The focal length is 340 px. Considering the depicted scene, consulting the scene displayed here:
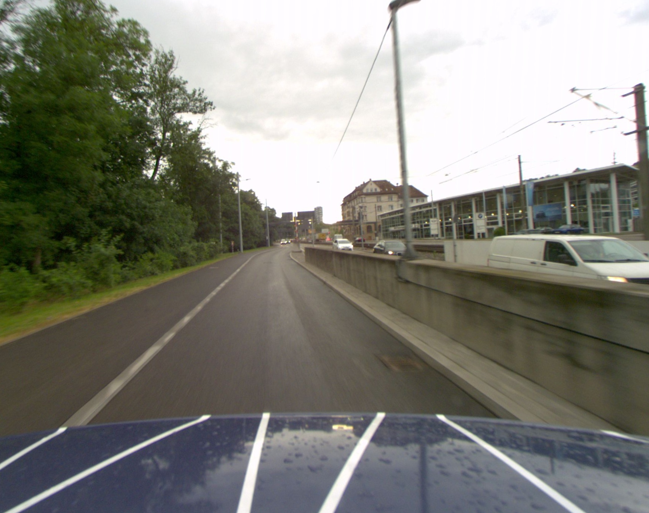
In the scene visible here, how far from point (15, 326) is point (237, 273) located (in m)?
10.5

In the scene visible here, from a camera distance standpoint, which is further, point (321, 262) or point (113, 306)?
point (321, 262)

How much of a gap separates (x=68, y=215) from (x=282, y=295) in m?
11.2

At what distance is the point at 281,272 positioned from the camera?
16805 millimetres

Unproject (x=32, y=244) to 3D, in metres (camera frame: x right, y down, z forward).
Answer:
(-10.65, -0.42, 10.70)

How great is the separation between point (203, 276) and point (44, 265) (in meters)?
7.48

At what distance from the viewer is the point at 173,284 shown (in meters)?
12.9

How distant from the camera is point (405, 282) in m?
6.12

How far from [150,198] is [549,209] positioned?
205 feet

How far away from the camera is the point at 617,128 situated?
17.2 metres

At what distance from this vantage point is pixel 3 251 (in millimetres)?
10404

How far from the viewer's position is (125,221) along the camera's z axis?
15.3 m

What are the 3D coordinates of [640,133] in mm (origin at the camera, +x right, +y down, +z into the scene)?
(13125, -5275, 16876)

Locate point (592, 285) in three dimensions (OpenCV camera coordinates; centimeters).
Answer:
(692, 74, 1044)

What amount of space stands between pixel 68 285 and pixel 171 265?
9440mm

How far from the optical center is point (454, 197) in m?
76.4

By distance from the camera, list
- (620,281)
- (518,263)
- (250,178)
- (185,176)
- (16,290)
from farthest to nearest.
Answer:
(250,178) → (185,176) → (518,263) → (620,281) → (16,290)

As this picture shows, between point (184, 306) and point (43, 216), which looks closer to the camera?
point (184, 306)

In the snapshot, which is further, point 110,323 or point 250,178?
point 250,178

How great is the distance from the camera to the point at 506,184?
64700 mm

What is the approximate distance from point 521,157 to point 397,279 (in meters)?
52.3

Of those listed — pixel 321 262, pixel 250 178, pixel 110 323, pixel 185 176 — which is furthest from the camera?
pixel 250 178

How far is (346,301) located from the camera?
8573 millimetres
